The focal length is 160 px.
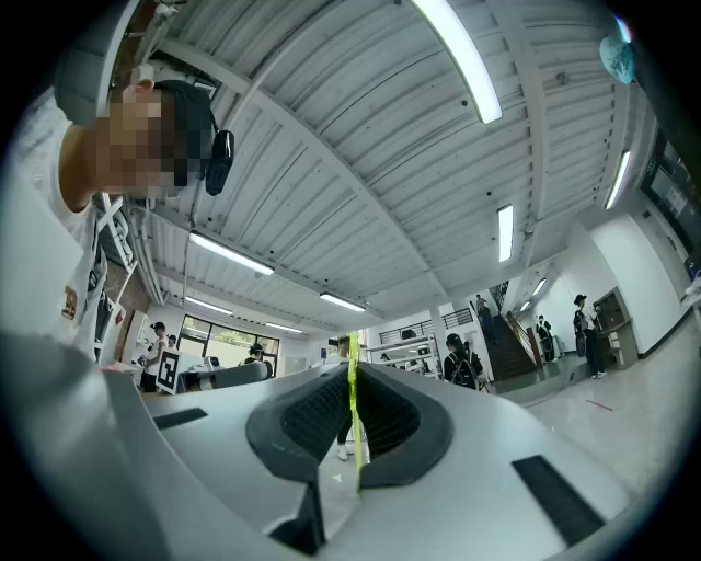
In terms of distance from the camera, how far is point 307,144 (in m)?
1.135

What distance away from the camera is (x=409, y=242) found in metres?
2.163

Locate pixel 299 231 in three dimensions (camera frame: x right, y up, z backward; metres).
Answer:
(-0.759, 0.704, -2.237)

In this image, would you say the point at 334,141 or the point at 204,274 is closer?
the point at 334,141

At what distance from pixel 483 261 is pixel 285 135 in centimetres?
387.2

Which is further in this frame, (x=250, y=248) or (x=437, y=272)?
(x=437, y=272)

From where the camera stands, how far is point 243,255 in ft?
6.630

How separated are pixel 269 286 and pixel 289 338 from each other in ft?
11.976

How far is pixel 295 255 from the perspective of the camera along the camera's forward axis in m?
2.661

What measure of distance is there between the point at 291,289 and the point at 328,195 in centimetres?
235.1

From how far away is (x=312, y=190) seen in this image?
1.727 meters

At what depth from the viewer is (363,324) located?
17.650 ft

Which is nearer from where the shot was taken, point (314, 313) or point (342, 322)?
point (314, 313)

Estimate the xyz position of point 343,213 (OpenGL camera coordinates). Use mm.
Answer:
(-124, 867, -2012)

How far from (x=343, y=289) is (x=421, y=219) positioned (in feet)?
7.291

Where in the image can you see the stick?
(355,422)

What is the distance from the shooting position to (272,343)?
5.891 m

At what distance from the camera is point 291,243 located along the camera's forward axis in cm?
242.4
